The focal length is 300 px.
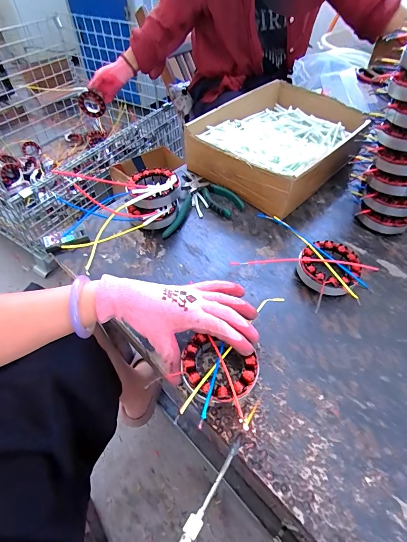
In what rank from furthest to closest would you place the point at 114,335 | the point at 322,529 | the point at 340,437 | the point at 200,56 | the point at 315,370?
1. the point at 200,56
2. the point at 114,335
3. the point at 315,370
4. the point at 340,437
5. the point at 322,529

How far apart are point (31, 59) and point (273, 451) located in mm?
2063

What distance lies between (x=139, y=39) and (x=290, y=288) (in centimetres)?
91.9

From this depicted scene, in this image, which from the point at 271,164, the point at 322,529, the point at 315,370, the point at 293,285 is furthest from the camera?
the point at 271,164

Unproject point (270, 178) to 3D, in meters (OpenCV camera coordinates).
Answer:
(0.107, -0.148, 0.487)

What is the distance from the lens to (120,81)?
0.974 m

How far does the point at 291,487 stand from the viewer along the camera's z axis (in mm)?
293

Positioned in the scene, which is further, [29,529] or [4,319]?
[29,529]

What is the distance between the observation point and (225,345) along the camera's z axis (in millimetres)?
354

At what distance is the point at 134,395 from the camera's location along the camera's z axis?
2.165ft

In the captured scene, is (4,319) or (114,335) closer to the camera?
(4,319)

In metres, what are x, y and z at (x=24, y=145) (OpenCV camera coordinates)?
(-0.839, -0.586, 1.425)

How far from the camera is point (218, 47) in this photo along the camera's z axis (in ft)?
2.994

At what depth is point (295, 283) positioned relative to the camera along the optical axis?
0.452 metres

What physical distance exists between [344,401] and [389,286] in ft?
0.656

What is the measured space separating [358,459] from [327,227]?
35.1cm

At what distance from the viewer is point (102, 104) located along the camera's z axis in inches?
39.42

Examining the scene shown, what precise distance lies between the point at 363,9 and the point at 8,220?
128.9cm

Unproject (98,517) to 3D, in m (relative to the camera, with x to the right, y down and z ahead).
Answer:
(-0.245, 0.580, 0.714)

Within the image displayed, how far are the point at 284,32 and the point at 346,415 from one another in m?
1.005

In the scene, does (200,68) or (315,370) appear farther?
(200,68)

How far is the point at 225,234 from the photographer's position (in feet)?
1.689

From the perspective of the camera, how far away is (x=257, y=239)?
0.508 m
